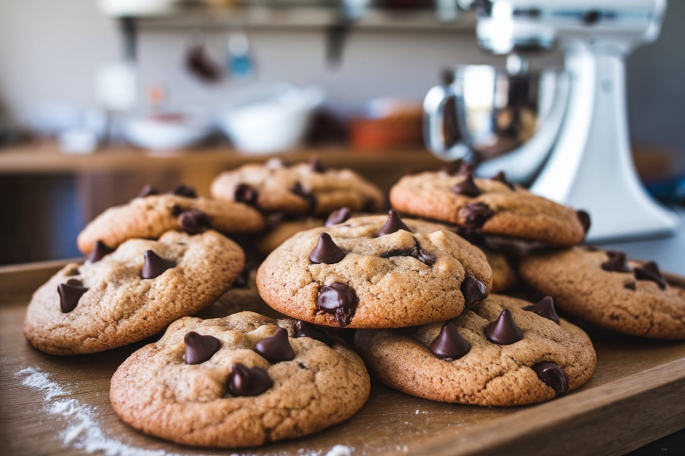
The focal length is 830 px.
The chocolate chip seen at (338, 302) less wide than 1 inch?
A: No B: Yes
B
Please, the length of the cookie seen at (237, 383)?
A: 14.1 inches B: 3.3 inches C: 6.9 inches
B
